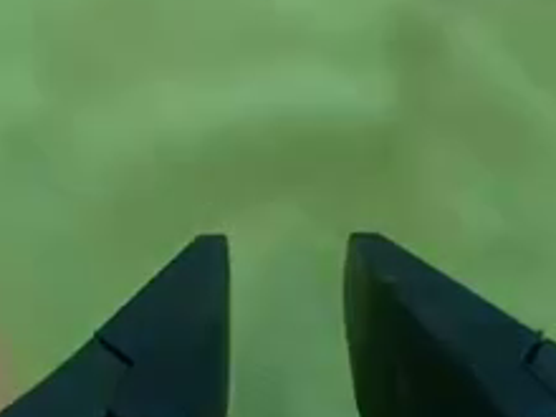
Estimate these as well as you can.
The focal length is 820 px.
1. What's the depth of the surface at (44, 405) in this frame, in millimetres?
63 millimetres
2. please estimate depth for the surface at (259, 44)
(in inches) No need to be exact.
7 inches
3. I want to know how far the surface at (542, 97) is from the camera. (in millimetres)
156 millimetres
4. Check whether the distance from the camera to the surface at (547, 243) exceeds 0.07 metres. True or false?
true
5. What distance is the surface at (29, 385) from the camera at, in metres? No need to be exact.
0.15 metres
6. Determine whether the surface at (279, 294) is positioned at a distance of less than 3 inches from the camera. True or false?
false
